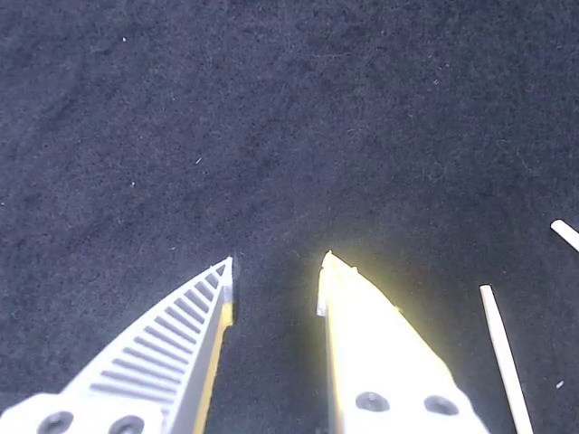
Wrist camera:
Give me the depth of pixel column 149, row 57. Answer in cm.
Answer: Somewhere near 15.9cm.
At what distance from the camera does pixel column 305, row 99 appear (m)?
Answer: Pixel column 305, row 99 sits about 0.163m away.
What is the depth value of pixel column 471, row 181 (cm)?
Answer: Roughly 16.8cm from the viewpoint.
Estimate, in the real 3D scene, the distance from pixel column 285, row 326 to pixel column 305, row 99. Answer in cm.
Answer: Straight line: 9.0cm.
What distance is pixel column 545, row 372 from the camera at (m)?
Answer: Roughly 0.168m from the viewpoint.
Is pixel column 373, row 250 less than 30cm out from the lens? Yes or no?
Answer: yes
